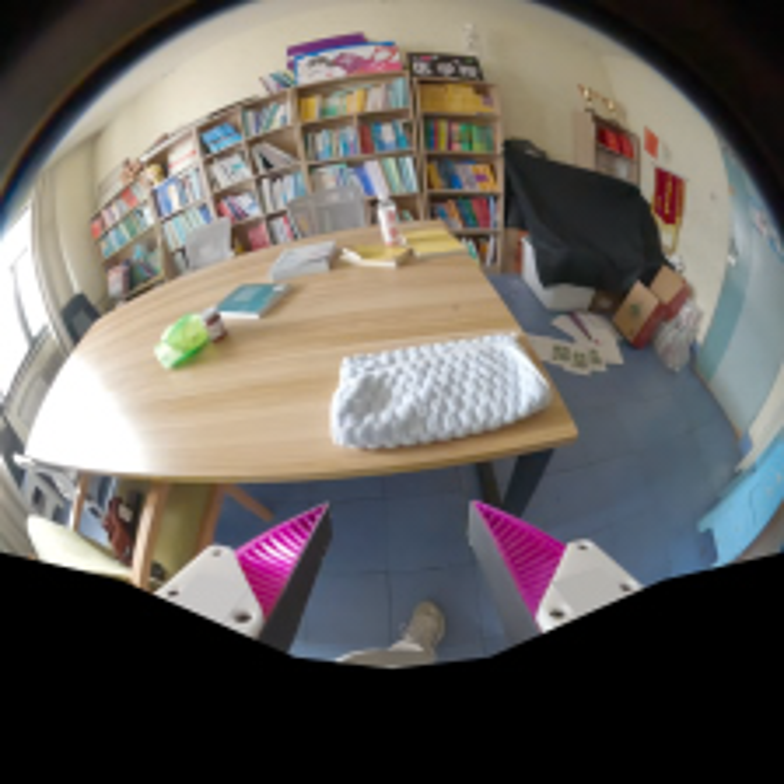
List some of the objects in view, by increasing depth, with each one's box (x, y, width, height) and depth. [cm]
- green plastic bag: [154, 315, 56, 53]; 69.5 cm
- teal book: [217, 284, 70, 34]; 85.9 cm
- white bottle: [378, 196, 24, 49]; 93.2 cm
- yellow book: [340, 245, 73, 25]; 95.2 cm
- yellow book: [402, 228, 64, 31]; 100.6 cm
- cardboard box: [612, 284, 53, 66]; 144.5 cm
- gray chair: [287, 182, 81, 56]; 157.0 cm
- black cloth cover: [504, 140, 164, 154]; 157.1 cm
- gray chair: [186, 217, 48, 53]; 194.5 cm
- wooden bookshelf: [413, 77, 91, 196]; 218.0 cm

